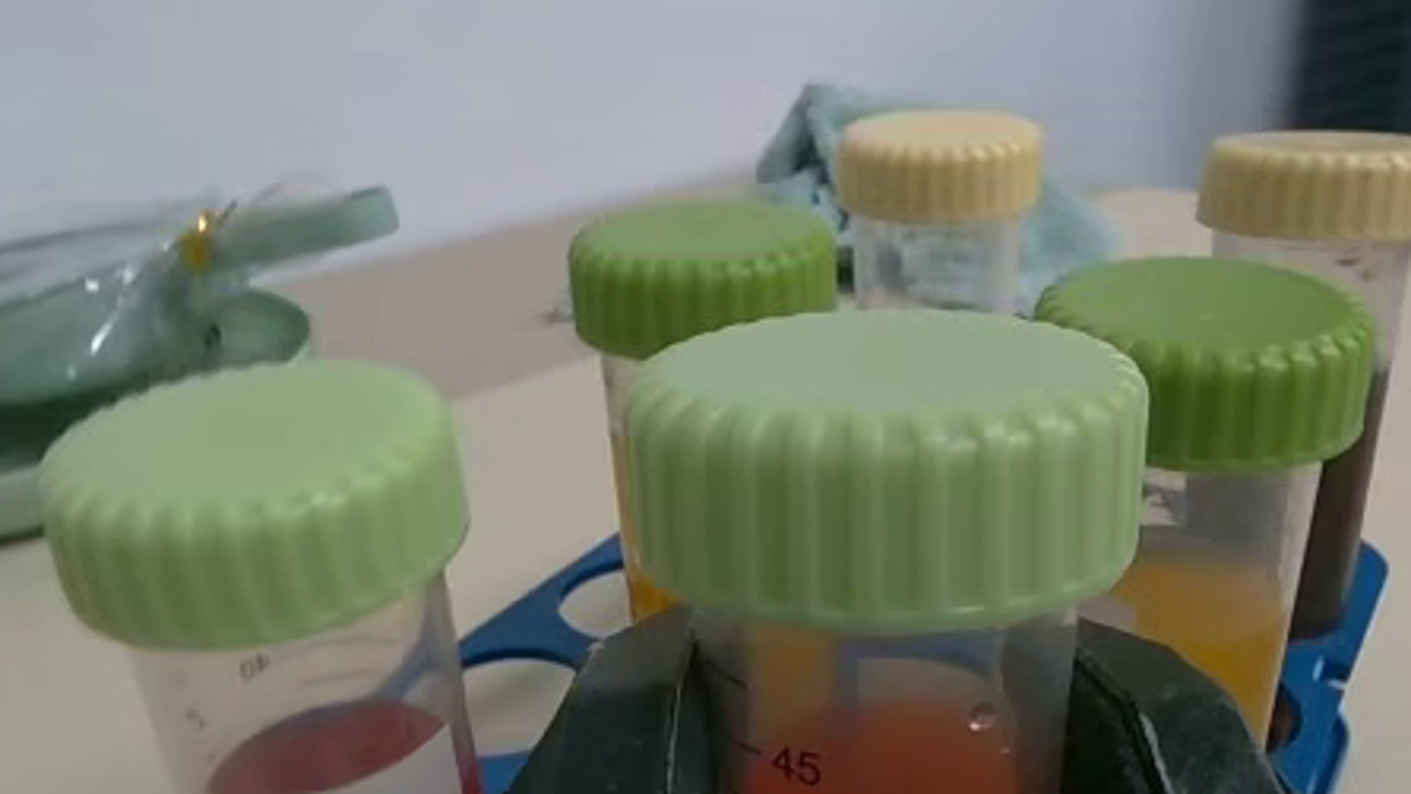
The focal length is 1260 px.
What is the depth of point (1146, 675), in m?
0.08
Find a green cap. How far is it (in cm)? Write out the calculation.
Location: (238, 507)
Opposite edges: (47, 540), (459, 472)
Size in the image = √((459 − 47)² + (540 − 472)²) = 418 px
True size ≈ 3.5 cm
Distance = focal length × true size / size in the image = 1260 × 3.5 / 418 = 10.6 cm
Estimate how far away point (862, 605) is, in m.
0.07
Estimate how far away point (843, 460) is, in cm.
6.9
